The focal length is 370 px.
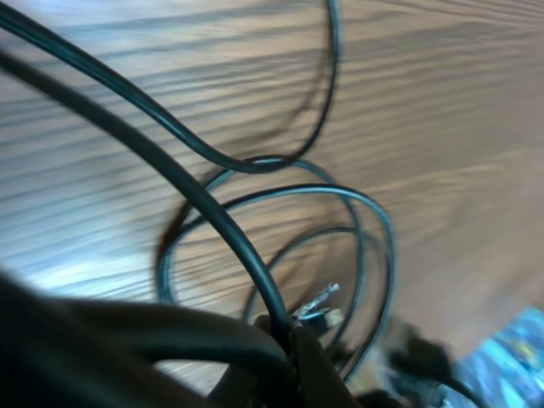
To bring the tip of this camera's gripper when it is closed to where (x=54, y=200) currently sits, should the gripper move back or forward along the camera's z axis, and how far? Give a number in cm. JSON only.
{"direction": "forward", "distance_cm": 6.3}

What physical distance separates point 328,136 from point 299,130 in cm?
2.4

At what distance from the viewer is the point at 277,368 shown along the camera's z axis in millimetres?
67

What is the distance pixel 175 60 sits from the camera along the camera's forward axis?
15.9 cm

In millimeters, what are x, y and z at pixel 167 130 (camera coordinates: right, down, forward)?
(-48, -34, 171)

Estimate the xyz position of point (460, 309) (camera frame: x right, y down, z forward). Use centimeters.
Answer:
(27.9, 15.6, 52.9)

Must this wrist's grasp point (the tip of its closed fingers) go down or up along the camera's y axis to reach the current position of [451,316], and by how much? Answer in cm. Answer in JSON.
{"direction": "down", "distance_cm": 12.9}

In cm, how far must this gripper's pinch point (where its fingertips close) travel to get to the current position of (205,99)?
12.0

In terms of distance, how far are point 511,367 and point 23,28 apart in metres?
1.162

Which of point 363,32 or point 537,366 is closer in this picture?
point 363,32

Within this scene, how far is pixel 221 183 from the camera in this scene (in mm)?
200

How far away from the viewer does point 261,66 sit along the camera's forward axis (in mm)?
183

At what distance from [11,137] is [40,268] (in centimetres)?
6.0

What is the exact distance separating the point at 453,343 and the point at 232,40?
607 millimetres

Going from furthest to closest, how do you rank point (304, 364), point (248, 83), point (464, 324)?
point (464, 324) > point (248, 83) > point (304, 364)

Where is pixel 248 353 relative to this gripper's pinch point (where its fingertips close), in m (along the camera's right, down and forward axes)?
(-0.007, -0.008, -0.031)

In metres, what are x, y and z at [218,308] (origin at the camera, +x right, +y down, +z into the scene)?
(-0.035, 0.069, 0.243)

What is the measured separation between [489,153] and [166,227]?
1.061ft

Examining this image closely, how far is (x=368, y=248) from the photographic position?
0.313 m

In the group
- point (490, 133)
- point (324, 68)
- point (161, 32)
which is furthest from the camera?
point (490, 133)

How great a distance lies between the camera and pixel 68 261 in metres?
0.173

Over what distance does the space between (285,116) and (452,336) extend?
0.523m

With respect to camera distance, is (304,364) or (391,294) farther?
(391,294)

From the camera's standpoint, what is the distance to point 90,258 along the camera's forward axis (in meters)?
0.179

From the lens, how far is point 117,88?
152 mm

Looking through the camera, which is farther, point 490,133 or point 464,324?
point 464,324

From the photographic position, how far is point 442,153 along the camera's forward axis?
1.016 ft
